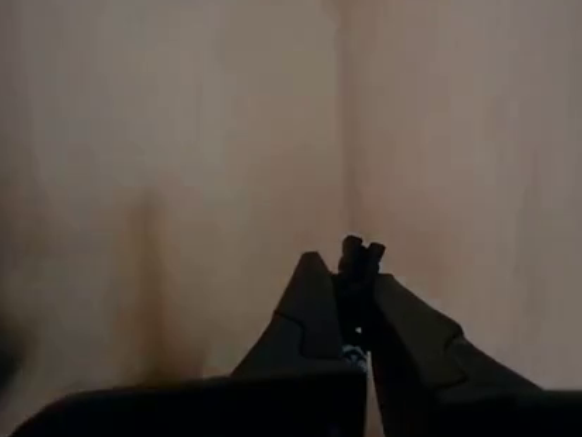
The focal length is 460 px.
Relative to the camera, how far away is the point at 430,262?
17.4cm

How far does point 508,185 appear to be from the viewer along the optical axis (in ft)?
0.557

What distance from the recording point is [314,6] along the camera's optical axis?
0.170 m

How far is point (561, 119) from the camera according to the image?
16.6 cm

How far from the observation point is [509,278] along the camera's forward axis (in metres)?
0.172

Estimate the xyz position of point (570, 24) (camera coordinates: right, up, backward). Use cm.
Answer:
(10.7, 7.5, -16.4)

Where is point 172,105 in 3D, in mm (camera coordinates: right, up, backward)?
(-44, 42, -176)

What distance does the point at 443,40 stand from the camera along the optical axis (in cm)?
16.8

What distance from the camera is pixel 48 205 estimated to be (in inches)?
7.15

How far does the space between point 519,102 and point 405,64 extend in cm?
4.7

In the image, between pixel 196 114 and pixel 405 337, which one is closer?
pixel 405 337

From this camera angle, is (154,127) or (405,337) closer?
(405,337)

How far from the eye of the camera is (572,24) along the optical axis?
0.164 metres

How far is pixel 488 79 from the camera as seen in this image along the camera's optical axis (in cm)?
16.8

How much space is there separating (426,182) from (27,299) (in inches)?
6.26

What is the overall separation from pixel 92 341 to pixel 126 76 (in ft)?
0.333

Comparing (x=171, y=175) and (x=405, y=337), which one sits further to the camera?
(x=171, y=175)

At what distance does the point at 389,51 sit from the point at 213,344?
5.17 inches

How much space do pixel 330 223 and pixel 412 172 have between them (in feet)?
0.122

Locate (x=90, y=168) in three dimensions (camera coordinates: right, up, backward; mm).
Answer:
(-74, 19, -180)

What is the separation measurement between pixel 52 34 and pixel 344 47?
107 millimetres
